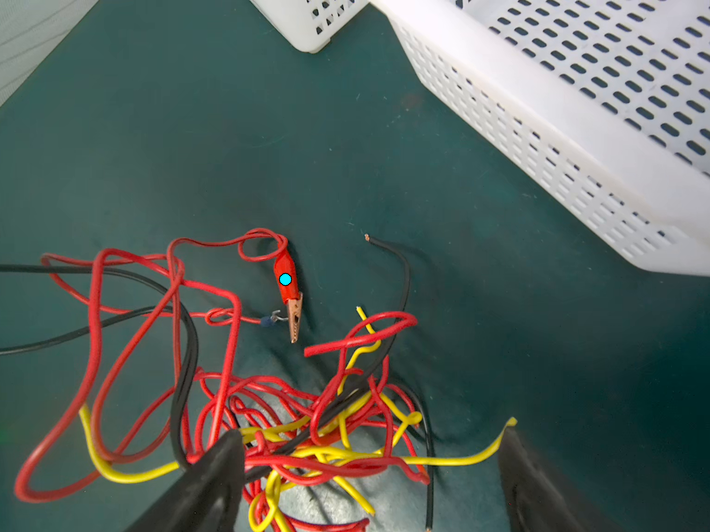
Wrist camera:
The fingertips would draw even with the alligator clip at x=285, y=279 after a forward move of 12.4 centimetres.
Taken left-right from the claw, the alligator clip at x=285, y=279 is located 5.3 centimetres left.
